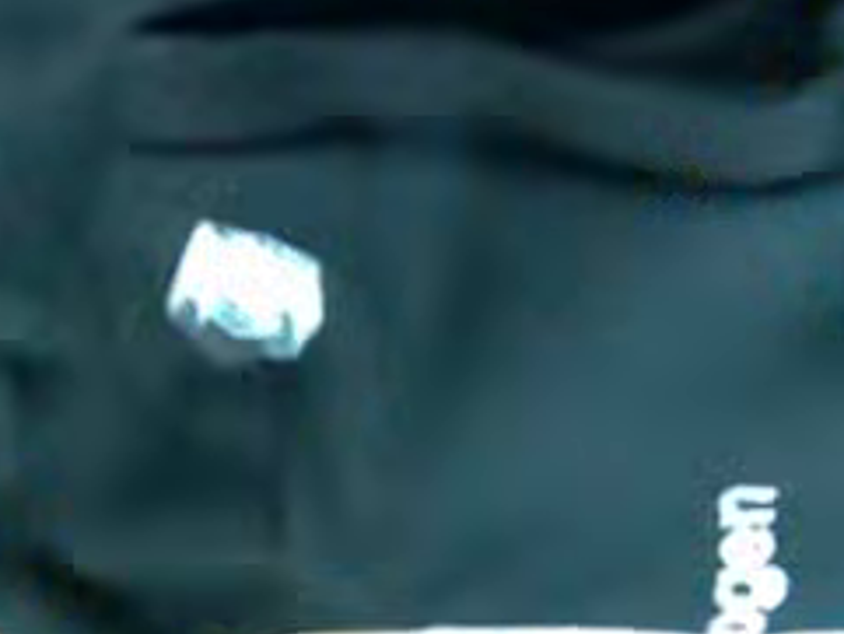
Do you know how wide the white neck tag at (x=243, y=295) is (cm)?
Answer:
2.6
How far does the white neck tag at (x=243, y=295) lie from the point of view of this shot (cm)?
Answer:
19.1
